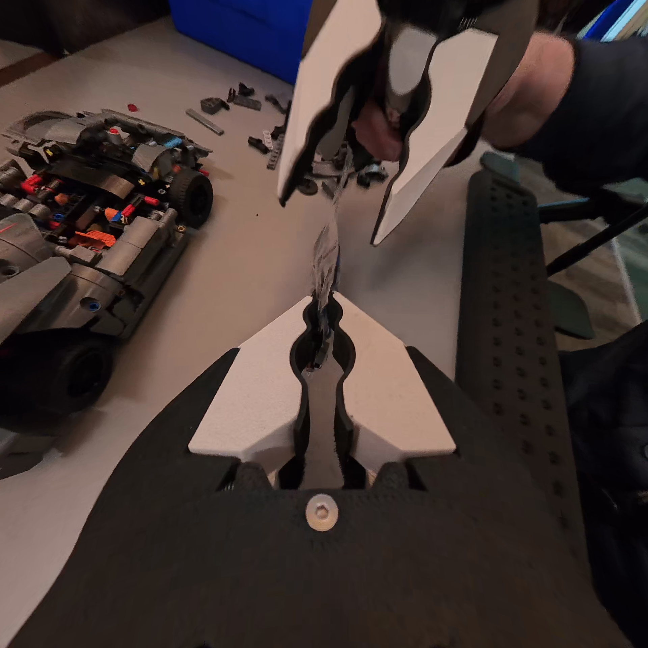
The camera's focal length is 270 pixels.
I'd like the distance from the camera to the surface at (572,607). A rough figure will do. The depth is 4 centimeters.
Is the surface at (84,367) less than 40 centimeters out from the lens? Yep
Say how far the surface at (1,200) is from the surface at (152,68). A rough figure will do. ~31 centimeters
